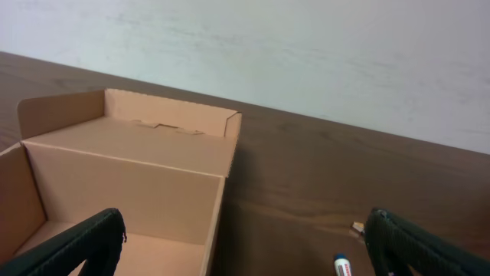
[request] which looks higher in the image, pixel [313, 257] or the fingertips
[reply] In the image, the fingertips appear higher than pixel [313, 257].
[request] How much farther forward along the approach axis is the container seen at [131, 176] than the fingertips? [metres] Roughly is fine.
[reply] The container seen at [131, 176] is 0.12 m ahead.
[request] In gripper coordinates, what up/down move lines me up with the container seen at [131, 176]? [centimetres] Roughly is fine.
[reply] Shift 6 cm down.
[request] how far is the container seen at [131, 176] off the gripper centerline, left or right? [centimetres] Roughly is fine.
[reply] Looks like 11 cm left.
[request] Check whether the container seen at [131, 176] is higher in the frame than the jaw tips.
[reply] Yes.
